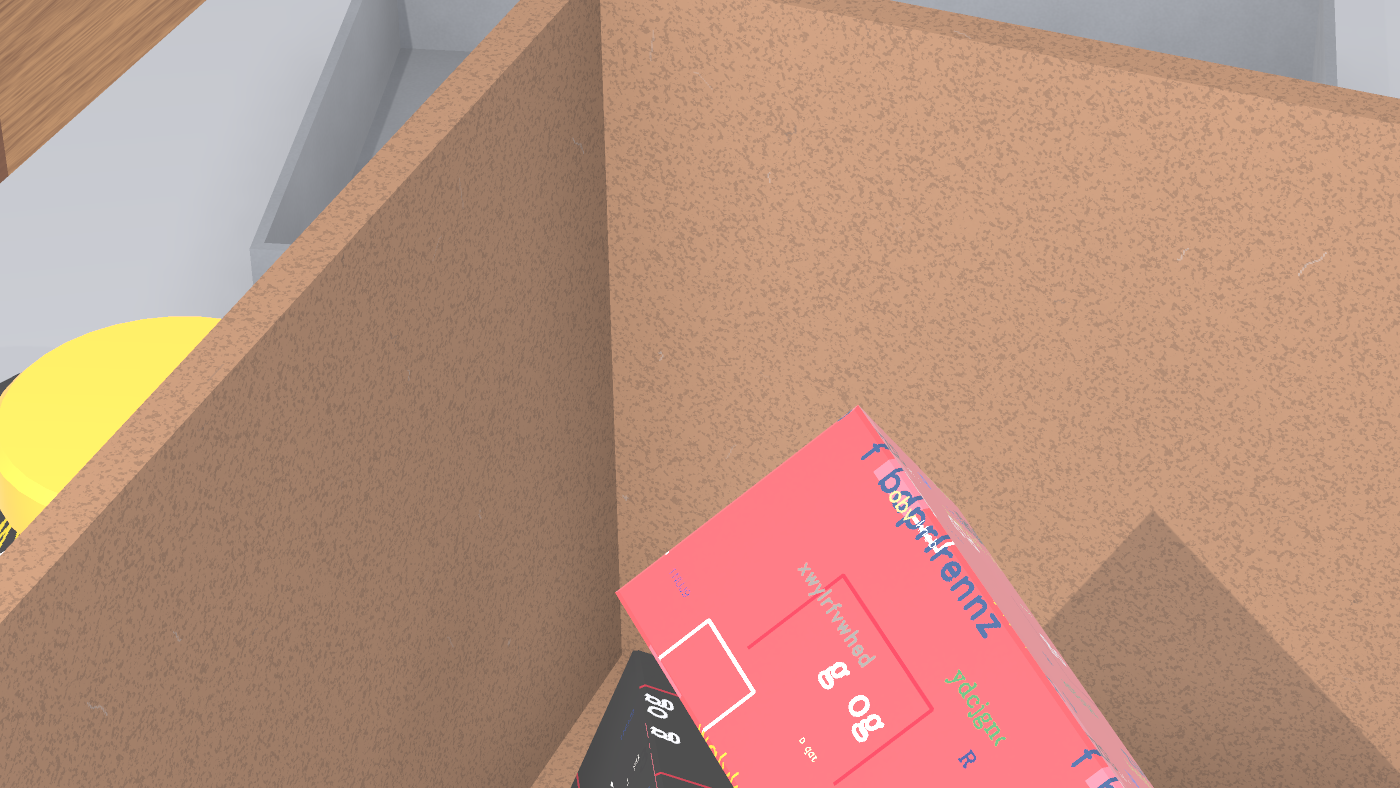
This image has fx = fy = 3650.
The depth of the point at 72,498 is 55 cm.
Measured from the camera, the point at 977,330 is 70 cm away.
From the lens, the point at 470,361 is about 67 cm away.
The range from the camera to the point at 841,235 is 70 cm.
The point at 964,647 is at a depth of 51 cm.
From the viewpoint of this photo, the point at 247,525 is 60 cm away.
